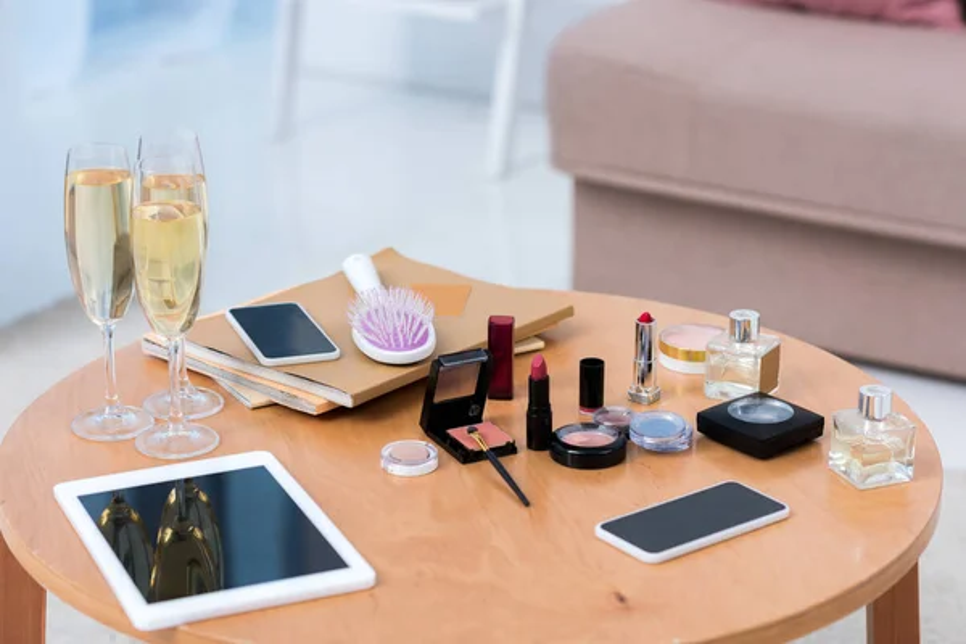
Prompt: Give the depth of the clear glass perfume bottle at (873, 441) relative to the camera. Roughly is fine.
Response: 1.75m

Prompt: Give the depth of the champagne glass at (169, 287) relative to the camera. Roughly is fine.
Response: 1.73m

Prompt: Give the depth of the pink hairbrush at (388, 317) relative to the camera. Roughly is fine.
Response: 1.91m

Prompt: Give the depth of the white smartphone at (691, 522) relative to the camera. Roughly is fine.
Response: 1.68m

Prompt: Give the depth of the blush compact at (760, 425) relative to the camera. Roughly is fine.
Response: 1.81m

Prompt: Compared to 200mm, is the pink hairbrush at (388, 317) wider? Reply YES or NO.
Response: NO

